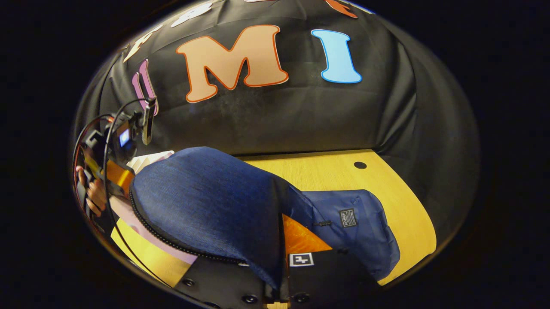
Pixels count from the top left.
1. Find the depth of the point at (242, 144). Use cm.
I'd say 50.6cm.
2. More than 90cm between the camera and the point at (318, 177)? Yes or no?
No.
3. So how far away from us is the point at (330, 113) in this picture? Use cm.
Approximately 42.8cm.
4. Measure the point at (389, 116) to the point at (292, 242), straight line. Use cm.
That's roughly 64.3cm.
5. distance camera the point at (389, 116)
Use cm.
Looks like 41.5cm.
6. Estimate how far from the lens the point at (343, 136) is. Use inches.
18.8in from the camera.
